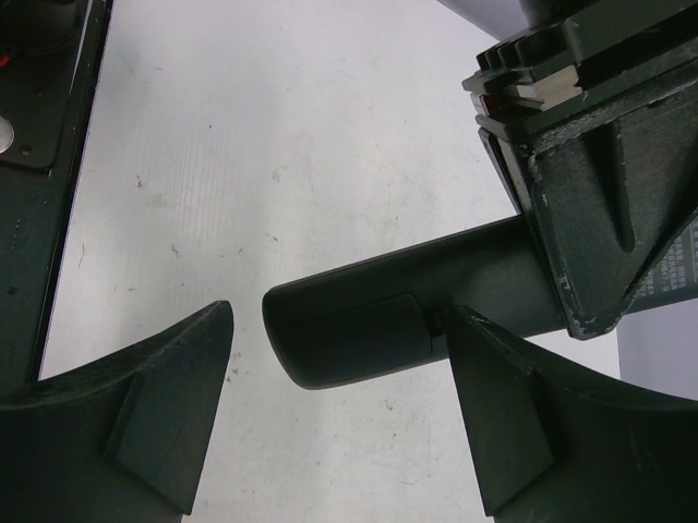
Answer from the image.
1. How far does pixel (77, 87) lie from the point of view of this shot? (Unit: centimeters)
28.4 centimeters.
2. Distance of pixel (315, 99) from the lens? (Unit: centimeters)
39.5 centimeters.
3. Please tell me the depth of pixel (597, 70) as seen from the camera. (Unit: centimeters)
10.3 centimeters.
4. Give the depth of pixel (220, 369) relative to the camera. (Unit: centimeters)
13.6 centimeters.
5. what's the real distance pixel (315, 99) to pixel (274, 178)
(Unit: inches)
3.7 inches.
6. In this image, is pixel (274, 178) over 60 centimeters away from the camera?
No.
